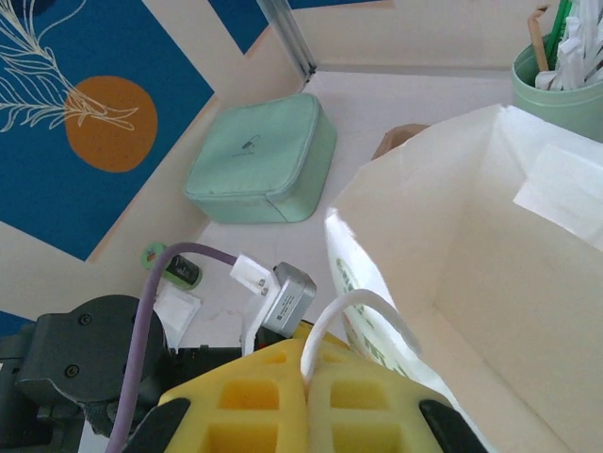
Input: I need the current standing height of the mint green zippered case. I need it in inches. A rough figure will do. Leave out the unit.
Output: 4
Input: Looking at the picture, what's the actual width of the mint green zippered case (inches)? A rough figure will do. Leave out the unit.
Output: 10
